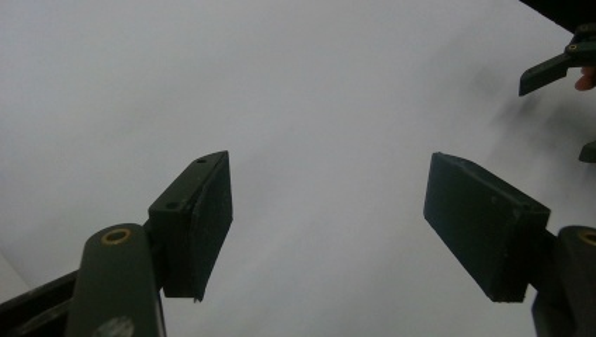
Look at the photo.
Kindly provide the distance between pixel (x=475, y=247) and pixel (x=578, y=197). In mm, please. Roughly is fine. Tell me briefly.
Roughly 280 mm.
From the camera's viewpoint, is pixel (x=167, y=274) closer in than pixel (x=342, y=98)? Reply YES or NO.
YES
which is deeper pixel (x=578, y=197) or pixel (x=279, y=298)
Answer in a sentence.
Pixel (x=578, y=197) is the farther one.
